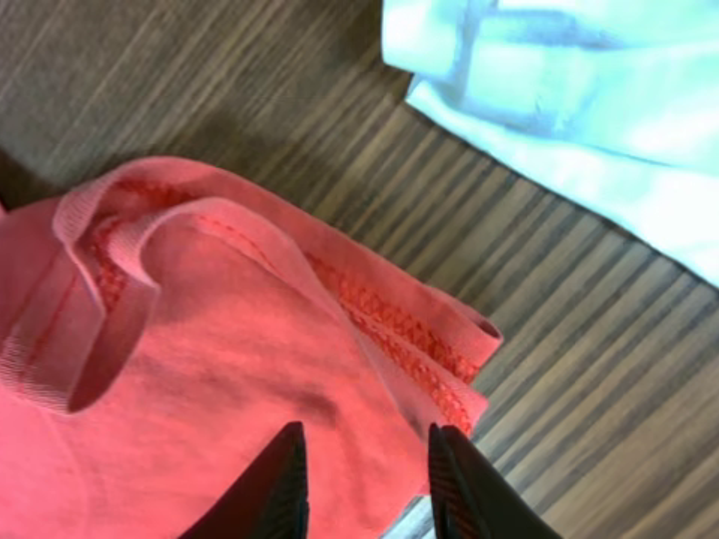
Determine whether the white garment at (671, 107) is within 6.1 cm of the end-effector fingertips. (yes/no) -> no
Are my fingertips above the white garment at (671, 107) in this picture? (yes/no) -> no
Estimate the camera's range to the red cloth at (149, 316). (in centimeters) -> 12.0
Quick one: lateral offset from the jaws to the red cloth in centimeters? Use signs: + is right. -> -5.7
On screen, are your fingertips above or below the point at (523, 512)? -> above
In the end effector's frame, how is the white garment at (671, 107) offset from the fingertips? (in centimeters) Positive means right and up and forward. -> 6.2, 6.0, 3.6
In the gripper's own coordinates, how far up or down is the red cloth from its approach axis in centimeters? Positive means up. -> 1.0
